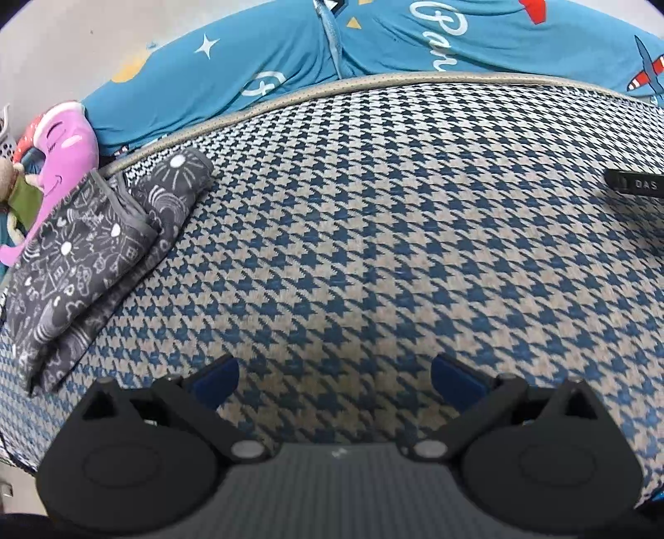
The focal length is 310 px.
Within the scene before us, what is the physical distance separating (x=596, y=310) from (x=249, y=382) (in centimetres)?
24.1

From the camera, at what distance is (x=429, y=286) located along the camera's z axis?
7.87 inches

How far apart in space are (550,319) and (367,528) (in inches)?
7.29

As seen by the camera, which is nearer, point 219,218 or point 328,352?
point 328,352

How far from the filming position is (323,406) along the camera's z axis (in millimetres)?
169

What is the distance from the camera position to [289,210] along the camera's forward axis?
0.268 m

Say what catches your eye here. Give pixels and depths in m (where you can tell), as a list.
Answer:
- pink plush toy [62, 153]
- folded grey printed garment [89, 265]: 0.213 m
- houndstooth bed cover [373, 257]: 0.223 m

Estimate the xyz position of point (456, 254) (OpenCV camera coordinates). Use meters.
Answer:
(0.084, -0.022, 0.210)

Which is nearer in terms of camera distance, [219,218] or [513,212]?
[513,212]

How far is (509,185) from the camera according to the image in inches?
9.26

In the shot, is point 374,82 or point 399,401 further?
point 374,82

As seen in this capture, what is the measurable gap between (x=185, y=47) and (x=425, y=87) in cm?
38.9

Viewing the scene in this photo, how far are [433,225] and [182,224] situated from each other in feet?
0.787

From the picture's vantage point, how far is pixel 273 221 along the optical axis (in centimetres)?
26.6

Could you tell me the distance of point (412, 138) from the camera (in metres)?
0.286

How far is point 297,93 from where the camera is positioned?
390 mm

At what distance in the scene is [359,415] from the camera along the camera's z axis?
16.2 cm

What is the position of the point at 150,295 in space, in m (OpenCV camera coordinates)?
(-0.176, 0.009, 0.251)
